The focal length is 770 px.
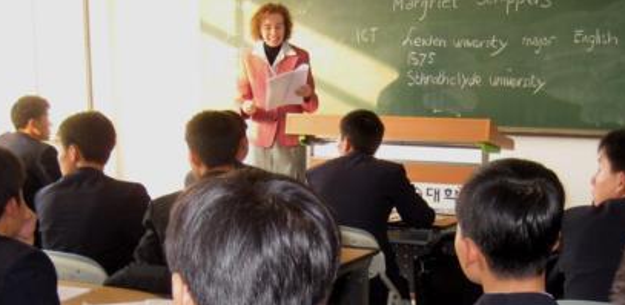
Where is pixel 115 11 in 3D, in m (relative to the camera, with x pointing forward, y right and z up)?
(6.42, -1.61, 1.16)

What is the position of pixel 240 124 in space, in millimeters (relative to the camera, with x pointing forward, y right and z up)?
(3085, -288, 110)

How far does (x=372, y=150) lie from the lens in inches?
136

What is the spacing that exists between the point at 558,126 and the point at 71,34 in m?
3.89

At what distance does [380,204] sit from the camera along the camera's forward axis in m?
3.22

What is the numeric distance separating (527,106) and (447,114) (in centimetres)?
54

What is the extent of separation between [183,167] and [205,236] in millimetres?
5504

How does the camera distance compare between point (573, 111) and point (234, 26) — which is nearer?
point (573, 111)

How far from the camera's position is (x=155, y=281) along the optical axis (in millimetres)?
2375

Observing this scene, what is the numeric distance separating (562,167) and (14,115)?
3.37 m

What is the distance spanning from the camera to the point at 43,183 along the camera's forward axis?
418cm

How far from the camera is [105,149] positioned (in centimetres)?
309

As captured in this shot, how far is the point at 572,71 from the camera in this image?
4.78m

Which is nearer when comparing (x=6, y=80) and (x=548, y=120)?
(x=548, y=120)

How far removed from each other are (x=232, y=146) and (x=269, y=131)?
149 centimetres

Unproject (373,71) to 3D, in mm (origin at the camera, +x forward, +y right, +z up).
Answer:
(5349, 428, 566)

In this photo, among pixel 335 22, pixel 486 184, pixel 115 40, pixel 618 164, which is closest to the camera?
pixel 486 184

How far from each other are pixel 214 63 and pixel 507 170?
4586mm

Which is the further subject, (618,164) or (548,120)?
(548,120)

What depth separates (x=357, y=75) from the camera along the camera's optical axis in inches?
213

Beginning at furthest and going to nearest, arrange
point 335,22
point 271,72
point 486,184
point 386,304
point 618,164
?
point 335,22 > point 271,72 > point 386,304 > point 618,164 > point 486,184

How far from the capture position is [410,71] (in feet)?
17.2

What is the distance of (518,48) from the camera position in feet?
16.1
